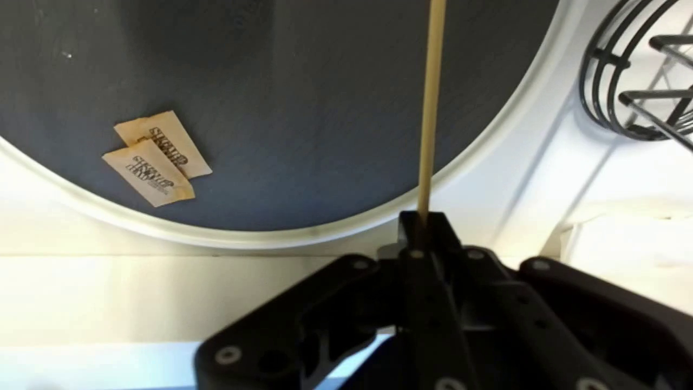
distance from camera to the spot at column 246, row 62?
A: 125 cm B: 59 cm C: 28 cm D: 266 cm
C
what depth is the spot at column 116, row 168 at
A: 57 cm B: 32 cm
B
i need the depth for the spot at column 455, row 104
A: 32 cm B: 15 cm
A
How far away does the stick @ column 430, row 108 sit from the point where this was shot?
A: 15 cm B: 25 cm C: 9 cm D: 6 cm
A
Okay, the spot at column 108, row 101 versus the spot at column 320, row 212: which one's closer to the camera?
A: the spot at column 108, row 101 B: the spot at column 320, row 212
A
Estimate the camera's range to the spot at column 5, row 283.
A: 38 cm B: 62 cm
A
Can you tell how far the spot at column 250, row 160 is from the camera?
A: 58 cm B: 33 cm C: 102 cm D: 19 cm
B
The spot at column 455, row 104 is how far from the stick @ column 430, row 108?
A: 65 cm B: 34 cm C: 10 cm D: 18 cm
D
